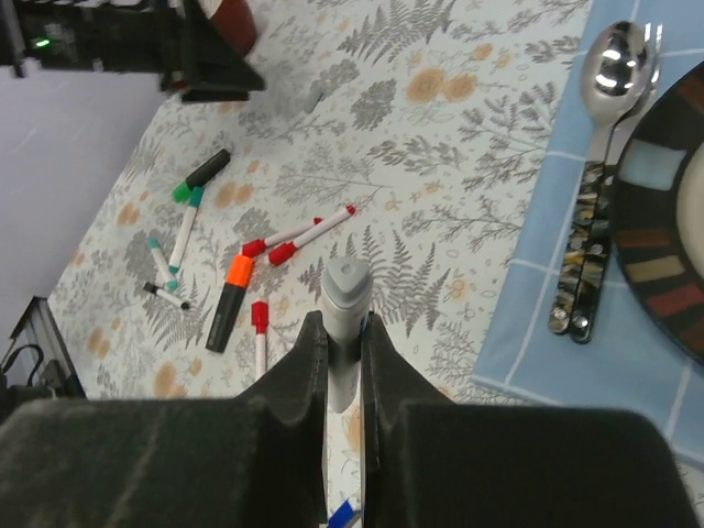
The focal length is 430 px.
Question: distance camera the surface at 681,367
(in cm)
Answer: 22.2 cm

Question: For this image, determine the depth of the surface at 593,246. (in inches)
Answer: 10.4 in

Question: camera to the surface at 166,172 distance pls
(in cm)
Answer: 68.9 cm

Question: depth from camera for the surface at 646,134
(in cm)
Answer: 25.2 cm

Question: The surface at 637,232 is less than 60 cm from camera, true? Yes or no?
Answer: yes

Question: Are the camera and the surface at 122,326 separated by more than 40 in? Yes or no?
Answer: no

